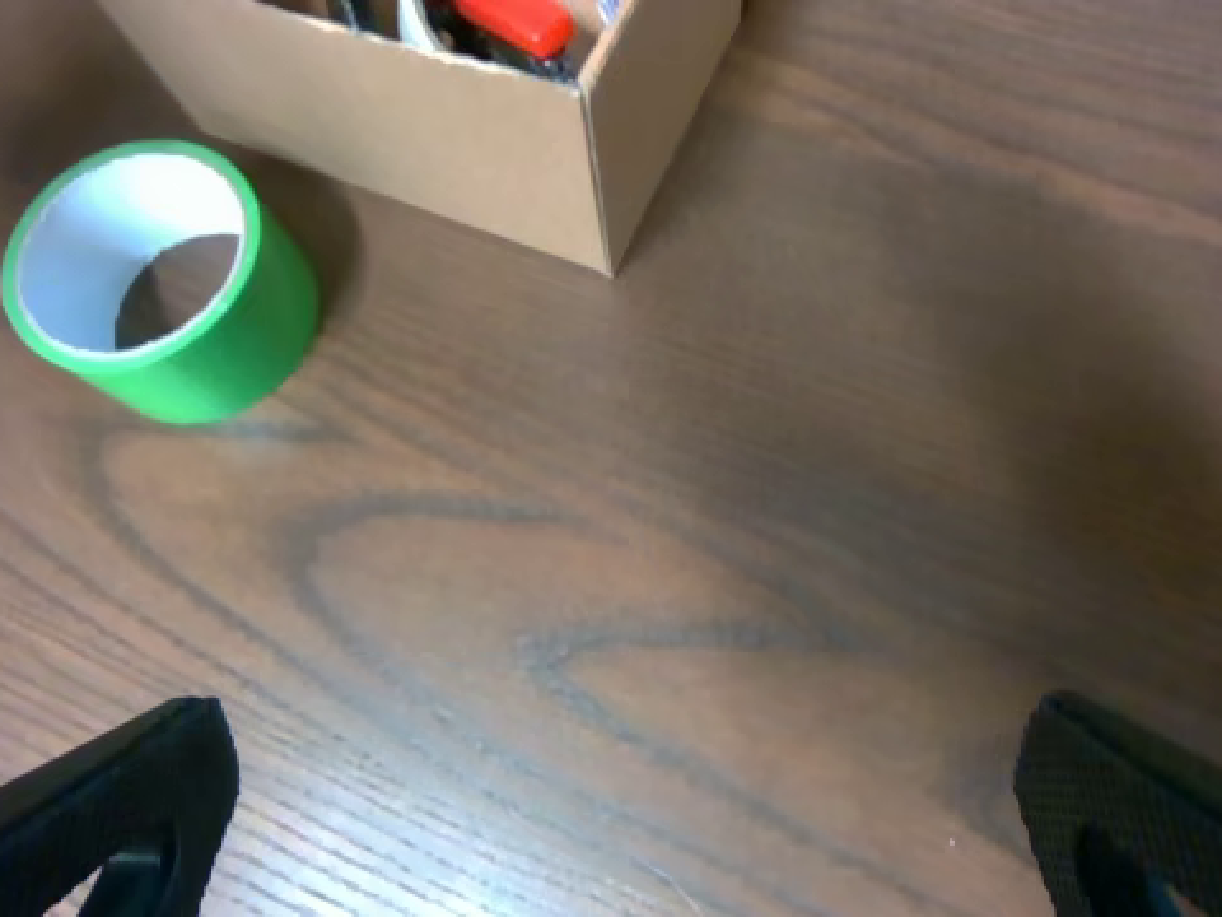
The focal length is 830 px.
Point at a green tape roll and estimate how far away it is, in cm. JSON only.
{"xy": [156, 192], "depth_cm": 30.2}
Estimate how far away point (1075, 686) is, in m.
0.260
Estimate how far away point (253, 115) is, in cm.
31.4
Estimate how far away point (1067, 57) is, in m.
0.334
